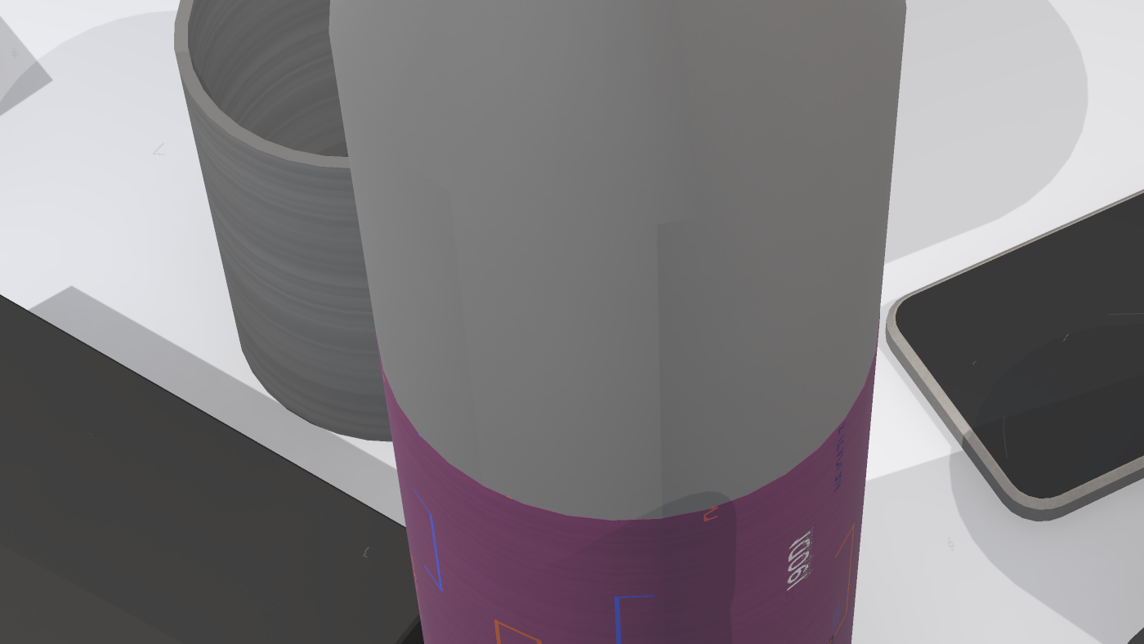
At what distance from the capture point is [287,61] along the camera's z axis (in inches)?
25.78

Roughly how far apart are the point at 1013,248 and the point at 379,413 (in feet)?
0.53

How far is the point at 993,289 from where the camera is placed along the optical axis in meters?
0.67

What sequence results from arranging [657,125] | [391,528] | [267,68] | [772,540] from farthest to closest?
[267,68] > [391,528] > [772,540] > [657,125]

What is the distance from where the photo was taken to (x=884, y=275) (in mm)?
679

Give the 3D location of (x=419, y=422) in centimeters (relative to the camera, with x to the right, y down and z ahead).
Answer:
(-2.6, 1.7, 46.4)

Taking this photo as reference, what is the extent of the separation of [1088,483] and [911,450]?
4.3 centimetres

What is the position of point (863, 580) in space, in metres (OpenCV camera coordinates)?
(0.066, 0.059, 0.627)

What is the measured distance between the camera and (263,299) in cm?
62.7

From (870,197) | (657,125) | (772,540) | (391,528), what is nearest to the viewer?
(657,125)

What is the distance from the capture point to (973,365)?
2.139ft

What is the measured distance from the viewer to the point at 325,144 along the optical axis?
0.68m

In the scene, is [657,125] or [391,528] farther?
[391,528]

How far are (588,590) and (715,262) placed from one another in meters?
0.09

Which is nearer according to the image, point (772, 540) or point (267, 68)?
point (772, 540)

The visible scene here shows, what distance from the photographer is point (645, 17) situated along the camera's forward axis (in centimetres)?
38.1

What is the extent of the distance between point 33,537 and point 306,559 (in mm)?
61

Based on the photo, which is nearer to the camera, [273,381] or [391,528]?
[391,528]

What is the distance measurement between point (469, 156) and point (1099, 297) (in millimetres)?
303

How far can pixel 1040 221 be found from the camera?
688mm

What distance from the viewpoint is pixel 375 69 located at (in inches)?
15.90

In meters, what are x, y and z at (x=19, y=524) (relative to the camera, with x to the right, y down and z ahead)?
(-0.122, 0.045, 0.609)

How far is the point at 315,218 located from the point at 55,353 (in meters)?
0.09
